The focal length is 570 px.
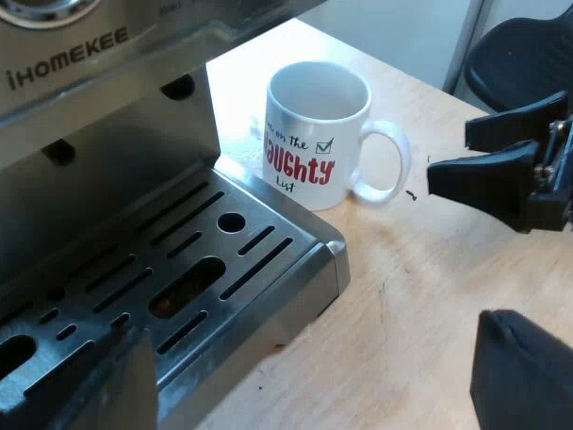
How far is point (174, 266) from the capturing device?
13.88 inches

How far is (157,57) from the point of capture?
7.39 inches

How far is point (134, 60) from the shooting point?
18.1 centimetres

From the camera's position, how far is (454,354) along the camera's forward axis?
392 mm

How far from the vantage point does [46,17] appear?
15.0 cm

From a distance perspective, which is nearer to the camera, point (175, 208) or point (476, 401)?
point (476, 401)

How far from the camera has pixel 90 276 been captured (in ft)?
1.13

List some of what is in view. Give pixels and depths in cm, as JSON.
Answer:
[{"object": "mug", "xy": [313, 134], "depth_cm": 41.3}, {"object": "steel espresso machine", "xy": [82, 95], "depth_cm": 17.2}, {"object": "dark chair", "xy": [533, 49], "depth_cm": 104.9}]

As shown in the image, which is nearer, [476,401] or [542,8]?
[476,401]

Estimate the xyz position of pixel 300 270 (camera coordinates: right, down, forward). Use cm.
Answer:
(0.9, 3.5, 35.8)

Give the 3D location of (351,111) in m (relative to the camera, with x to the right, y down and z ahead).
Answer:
(0.052, -0.083, 0.462)

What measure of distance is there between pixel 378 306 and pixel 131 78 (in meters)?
0.28

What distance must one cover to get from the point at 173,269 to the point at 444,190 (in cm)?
18.1

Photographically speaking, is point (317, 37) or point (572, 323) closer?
point (572, 323)

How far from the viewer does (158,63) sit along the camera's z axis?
19.0cm

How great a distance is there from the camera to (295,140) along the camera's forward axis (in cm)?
42.2

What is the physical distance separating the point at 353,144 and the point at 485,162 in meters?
0.11

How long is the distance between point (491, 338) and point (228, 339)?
9.09 inches
